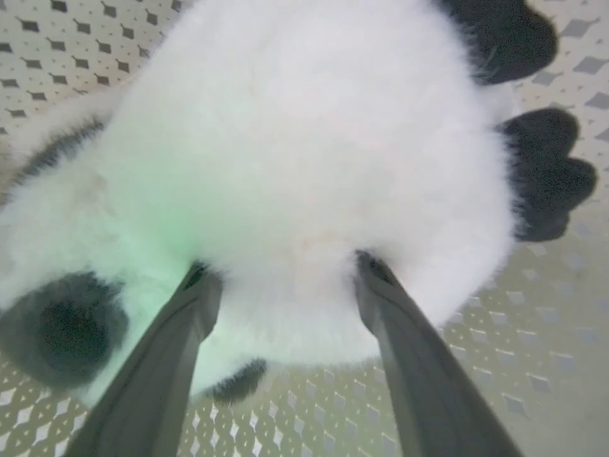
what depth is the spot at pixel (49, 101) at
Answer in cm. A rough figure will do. 15
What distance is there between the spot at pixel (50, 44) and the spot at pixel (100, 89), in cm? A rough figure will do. 3
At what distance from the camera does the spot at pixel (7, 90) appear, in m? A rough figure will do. 0.13
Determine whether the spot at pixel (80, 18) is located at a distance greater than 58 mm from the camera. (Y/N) Y
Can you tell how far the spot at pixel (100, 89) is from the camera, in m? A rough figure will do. 0.16
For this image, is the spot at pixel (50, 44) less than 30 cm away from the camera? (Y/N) Y
